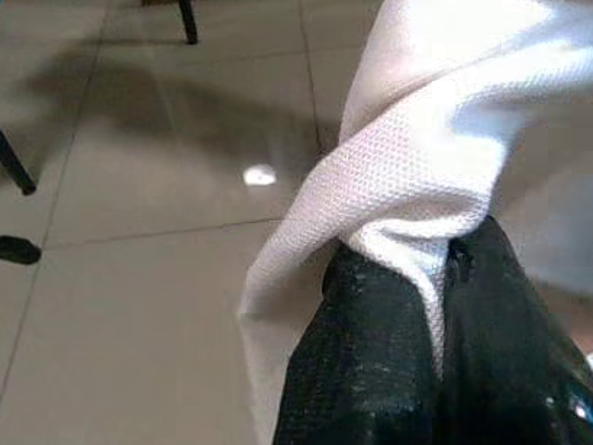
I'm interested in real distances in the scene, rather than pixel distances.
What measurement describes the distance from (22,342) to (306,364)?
41.77 inches

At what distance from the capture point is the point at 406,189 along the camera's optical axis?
0.067 metres

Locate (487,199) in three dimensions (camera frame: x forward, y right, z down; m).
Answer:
(0.069, 0.023, -0.003)

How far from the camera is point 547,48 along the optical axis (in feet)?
0.250

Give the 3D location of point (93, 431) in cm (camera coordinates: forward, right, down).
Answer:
(91.2, -29.4, 30.6)

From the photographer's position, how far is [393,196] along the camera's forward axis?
6.7 centimetres

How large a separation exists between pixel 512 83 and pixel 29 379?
1.035 meters

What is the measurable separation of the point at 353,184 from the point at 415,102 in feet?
0.042

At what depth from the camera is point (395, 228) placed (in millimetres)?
67

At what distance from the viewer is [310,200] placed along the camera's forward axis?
0.077 m

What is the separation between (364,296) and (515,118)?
0.108 ft

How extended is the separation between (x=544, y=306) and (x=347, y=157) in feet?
0.097

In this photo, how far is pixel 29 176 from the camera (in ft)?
4.079

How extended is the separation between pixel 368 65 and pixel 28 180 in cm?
121.6

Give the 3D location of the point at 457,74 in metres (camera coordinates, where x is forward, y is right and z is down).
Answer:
(0.072, 0.020, -0.019)

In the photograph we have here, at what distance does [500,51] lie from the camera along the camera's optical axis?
0.074m

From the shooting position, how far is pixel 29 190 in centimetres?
120.1

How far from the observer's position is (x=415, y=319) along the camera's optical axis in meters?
0.062
